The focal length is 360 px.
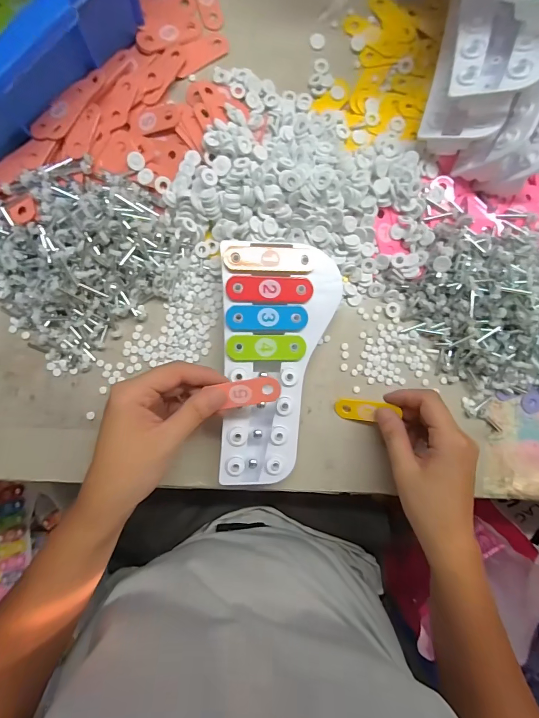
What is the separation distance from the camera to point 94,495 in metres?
0.263

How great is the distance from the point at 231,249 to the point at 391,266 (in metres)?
0.167

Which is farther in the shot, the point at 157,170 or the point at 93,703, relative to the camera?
the point at 157,170

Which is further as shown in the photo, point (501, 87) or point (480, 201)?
point (480, 201)

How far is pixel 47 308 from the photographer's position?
1.161ft

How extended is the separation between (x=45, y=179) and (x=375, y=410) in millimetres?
380

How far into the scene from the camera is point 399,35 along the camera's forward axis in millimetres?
396

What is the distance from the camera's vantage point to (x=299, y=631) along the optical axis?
30.5 cm

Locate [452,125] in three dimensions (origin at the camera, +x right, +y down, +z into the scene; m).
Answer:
(0.173, -0.222, 0.346)

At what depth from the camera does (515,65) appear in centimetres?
29.4

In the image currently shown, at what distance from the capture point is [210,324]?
0.375 meters

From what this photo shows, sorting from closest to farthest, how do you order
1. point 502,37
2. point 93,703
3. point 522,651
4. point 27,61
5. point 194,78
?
point 93,703, point 27,61, point 502,37, point 194,78, point 522,651

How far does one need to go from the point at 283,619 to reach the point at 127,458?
19.9 cm

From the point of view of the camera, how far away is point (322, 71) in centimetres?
39.3

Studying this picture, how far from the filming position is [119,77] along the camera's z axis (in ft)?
1.169

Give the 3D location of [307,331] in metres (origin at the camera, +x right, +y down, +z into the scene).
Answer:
(0.036, -0.026, 0.345)

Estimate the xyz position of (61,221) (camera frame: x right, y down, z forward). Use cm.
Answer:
(-18.4, -12.2, 32.2)

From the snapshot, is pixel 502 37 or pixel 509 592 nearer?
pixel 502 37

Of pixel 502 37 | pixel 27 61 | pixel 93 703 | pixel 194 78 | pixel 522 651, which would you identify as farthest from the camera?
pixel 522 651

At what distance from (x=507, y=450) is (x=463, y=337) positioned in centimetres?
13.9

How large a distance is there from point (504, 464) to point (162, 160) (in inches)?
18.89

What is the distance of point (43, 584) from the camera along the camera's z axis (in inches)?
10.89

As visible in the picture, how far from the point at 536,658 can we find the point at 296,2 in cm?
136.6
